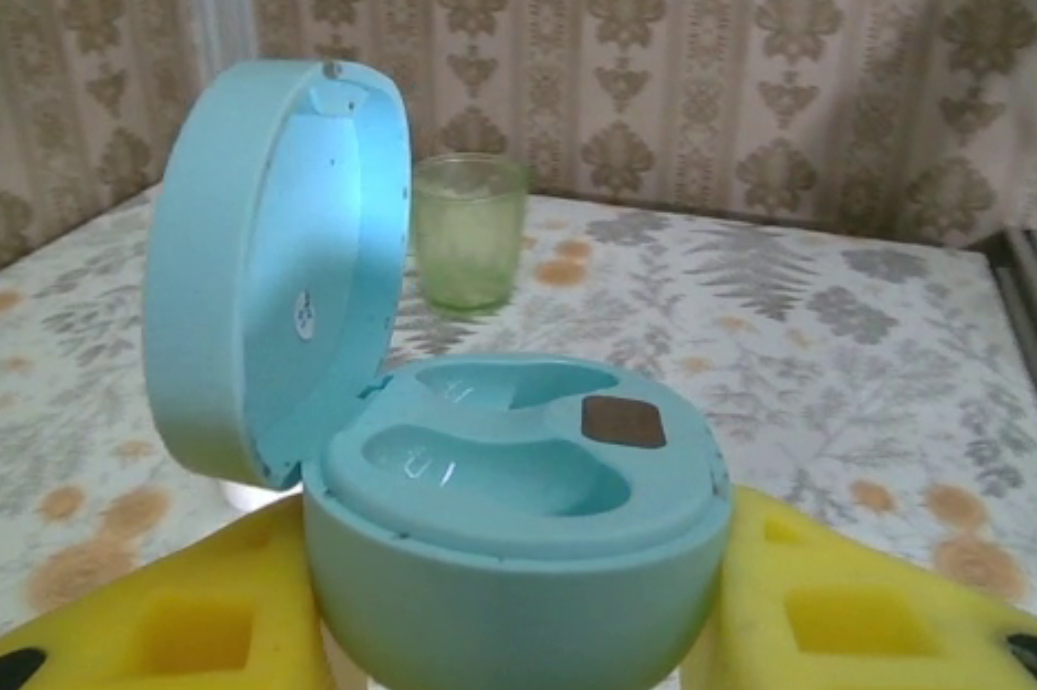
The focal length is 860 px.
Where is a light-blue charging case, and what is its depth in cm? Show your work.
Position in the image: (516, 516)
Opposite edges: (170, 155), (660, 681)
Size in the image = sqrt((660 - 170)^2 + (681 - 155)^2) = 719 px
True size ≈ 5.8 cm
Depth = focal length * true size / size in the image = 860 * 5.8 / 719 = 6.9 cm
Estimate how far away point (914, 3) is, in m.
0.658
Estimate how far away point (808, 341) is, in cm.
55.4
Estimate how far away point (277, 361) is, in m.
0.079
